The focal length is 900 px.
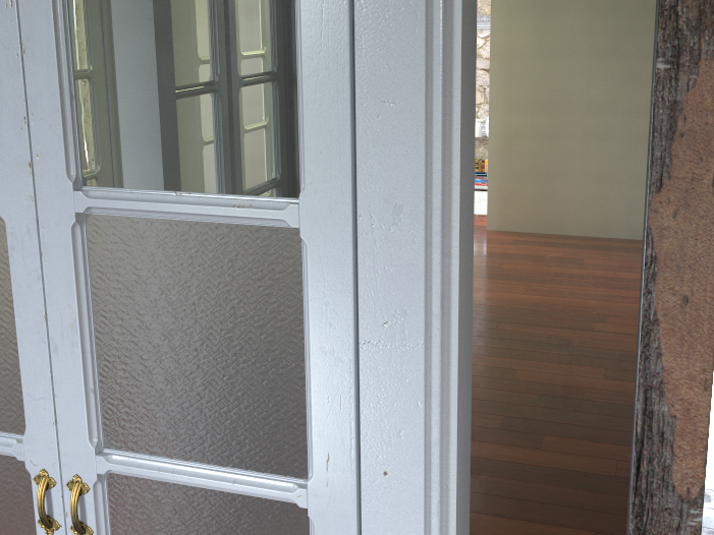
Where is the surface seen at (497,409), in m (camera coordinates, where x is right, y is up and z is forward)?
(0.67, -0.68, 4.35)

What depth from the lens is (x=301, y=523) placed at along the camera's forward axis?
1.40 meters

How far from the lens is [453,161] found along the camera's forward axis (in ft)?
3.85

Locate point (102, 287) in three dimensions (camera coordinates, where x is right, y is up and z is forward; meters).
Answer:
(-0.39, -0.03, 1.40)

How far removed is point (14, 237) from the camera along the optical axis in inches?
55.6

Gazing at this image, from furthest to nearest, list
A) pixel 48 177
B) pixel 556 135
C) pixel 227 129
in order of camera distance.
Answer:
1. pixel 556 135
2. pixel 48 177
3. pixel 227 129

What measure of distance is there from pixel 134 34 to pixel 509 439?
315 cm

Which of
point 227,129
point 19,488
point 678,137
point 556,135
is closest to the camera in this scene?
point 678,137

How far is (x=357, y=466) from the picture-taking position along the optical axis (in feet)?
4.36

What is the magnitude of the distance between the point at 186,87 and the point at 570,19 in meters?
6.37

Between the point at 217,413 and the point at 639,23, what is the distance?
6402 millimetres

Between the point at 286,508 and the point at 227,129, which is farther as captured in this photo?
the point at 286,508

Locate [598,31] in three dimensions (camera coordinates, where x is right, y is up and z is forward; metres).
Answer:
(1.92, 1.88, 7.03)

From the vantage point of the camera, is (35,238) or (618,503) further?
(618,503)

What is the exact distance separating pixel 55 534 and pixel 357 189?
82 cm

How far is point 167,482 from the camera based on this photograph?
1.46 m

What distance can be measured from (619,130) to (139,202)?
644 centimetres

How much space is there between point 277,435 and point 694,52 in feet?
2.79

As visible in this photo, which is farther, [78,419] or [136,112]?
[78,419]

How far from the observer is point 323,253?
1249mm

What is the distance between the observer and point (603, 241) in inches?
289

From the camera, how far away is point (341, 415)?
1.31 meters

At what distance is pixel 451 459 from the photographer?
4.25 feet
